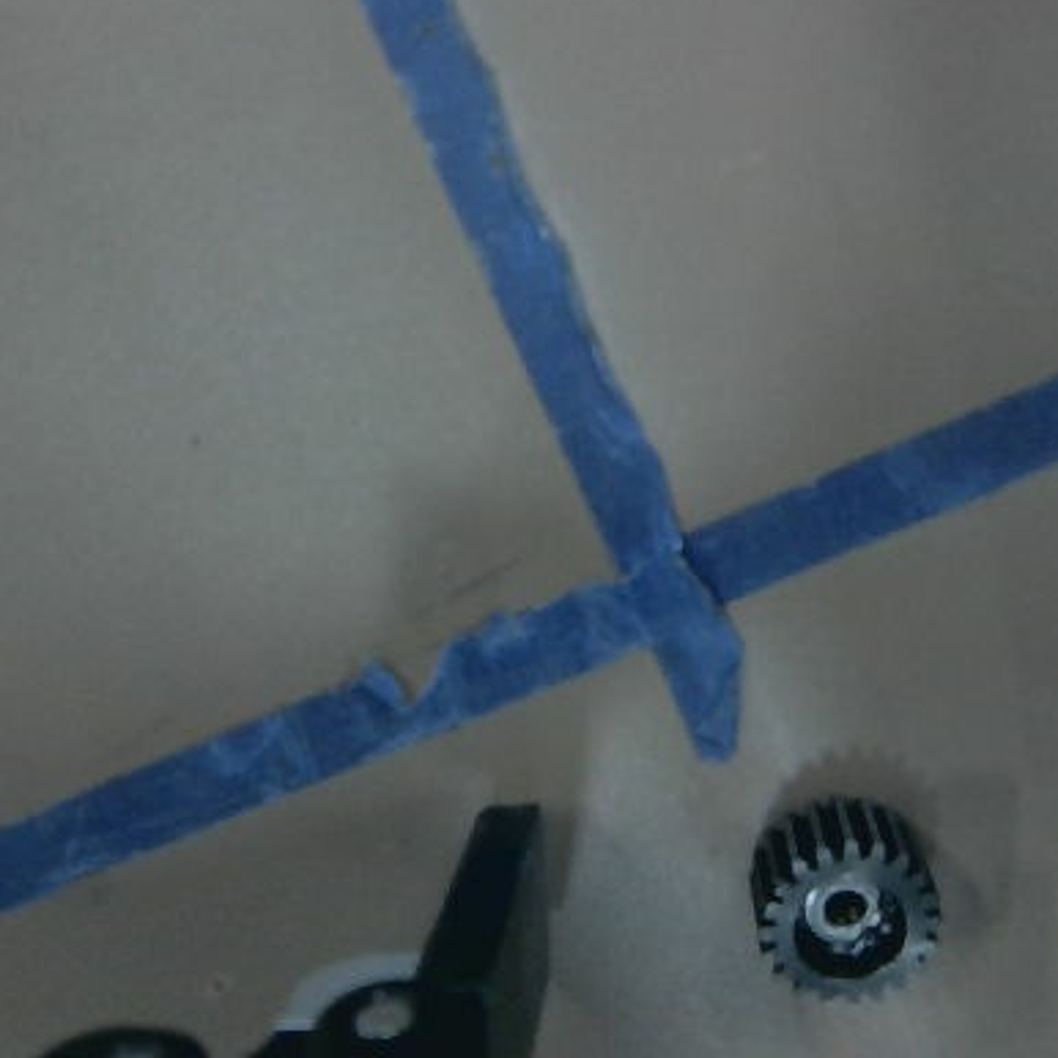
Edge to edge, how wide is the bearing gear?
Answer: About 0.8 inches
What's the depth of the bearing gear in this frame?
Answer: About 6.0 inches
